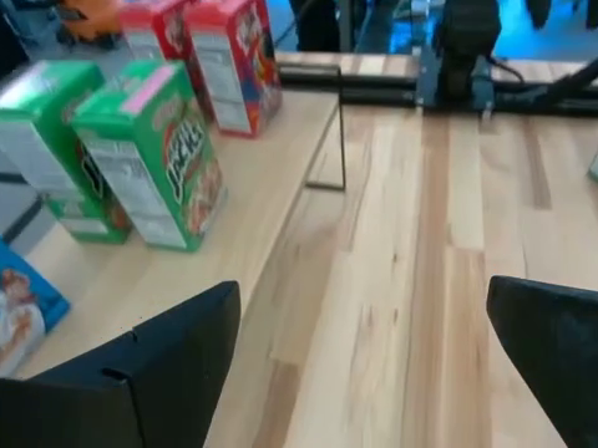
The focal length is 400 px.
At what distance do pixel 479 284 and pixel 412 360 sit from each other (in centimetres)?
12.2

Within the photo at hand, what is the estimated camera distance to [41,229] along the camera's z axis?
185.2 centimetres

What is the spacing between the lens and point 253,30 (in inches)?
14.10

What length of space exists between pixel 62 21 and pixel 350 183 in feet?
10.72

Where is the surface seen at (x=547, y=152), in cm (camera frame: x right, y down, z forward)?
(37.1, -10.7, 57.6)

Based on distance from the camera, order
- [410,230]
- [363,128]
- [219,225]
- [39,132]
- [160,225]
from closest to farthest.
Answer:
[39,132] → [160,225] → [219,225] → [410,230] → [363,128]

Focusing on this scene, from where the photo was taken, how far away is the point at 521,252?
46.2cm

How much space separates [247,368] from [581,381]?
1.217 ft

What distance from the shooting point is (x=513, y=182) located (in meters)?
0.54

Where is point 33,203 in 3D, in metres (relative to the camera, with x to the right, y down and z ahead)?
(-1.267, -0.098, 1.998)

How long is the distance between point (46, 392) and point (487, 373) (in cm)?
40.6

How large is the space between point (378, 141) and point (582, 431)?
59.5 cm

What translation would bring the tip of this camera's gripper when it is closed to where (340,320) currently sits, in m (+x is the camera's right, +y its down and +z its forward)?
(0.028, 0.084, 0.322)

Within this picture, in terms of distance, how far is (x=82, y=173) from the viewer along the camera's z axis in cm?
28.8

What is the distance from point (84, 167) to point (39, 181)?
32mm

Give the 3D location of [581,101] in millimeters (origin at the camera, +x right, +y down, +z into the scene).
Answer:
(459, -200, 622)

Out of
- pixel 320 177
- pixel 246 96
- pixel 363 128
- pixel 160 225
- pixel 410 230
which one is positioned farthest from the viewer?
pixel 363 128

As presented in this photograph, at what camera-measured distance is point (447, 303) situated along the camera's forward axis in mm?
428

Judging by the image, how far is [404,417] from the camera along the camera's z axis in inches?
14.00

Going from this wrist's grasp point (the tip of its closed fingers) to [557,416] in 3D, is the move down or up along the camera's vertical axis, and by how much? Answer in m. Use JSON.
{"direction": "down", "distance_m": 0.019}

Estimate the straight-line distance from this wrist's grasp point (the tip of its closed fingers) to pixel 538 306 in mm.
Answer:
43

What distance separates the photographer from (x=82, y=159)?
0.29 m

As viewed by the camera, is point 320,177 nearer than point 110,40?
Yes

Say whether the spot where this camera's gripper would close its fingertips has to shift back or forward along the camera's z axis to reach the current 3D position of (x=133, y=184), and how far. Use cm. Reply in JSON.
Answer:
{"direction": "forward", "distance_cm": 16.4}

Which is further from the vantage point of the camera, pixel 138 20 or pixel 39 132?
pixel 138 20

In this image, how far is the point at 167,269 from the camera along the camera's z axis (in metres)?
0.31

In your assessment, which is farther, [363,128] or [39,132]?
[363,128]
